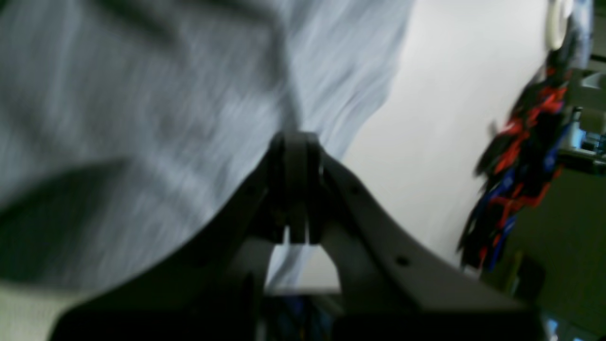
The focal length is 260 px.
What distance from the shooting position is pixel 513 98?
1.600ft

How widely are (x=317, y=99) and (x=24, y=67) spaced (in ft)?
0.489

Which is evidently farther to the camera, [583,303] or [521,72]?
[583,303]

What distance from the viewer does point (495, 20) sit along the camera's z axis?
1.119 ft

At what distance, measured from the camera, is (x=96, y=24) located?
104 millimetres

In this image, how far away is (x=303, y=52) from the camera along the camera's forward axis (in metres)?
0.169

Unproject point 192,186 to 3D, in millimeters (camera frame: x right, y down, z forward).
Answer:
(-65, 9, 151)

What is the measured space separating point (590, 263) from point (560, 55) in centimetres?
175.6

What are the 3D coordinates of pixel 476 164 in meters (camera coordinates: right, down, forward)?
(0.310, -0.012, 0.466)

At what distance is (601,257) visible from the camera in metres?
1.522

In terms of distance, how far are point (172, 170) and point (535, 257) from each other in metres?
2.289

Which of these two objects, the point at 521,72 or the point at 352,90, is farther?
the point at 521,72

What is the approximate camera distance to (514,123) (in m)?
0.496

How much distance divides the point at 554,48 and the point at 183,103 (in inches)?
28.87

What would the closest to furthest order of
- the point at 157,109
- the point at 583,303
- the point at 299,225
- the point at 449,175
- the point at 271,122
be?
the point at 299,225, the point at 157,109, the point at 271,122, the point at 449,175, the point at 583,303

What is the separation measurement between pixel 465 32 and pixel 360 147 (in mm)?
205

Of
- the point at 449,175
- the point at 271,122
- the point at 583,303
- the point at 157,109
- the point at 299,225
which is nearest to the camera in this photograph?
the point at 299,225

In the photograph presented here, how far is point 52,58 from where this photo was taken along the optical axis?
99 millimetres

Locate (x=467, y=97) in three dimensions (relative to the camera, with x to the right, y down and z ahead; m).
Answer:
(0.231, -0.103, 0.364)

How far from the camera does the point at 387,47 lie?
0.219 metres

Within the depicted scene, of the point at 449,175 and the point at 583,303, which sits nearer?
the point at 449,175

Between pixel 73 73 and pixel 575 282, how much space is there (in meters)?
2.400

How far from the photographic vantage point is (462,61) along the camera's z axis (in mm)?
319
